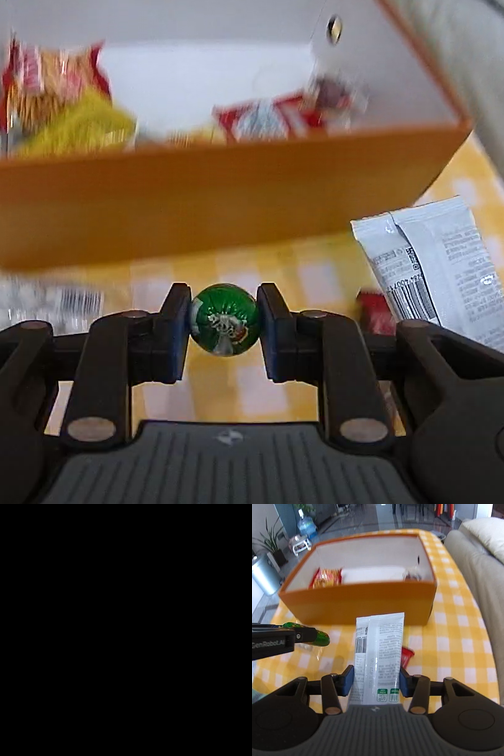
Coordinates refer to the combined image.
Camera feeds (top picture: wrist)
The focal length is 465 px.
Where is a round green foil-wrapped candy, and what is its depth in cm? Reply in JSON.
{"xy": [223, 320], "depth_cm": 13.2}
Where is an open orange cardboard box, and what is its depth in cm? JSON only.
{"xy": [165, 198], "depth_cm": 23.6}
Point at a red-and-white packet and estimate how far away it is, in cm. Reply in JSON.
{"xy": [271, 117], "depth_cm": 34.7}
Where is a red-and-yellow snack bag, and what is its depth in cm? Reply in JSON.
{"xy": [53, 80], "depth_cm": 30.5}
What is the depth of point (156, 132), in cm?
35.5
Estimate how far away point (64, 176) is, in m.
0.202
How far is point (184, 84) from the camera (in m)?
0.393
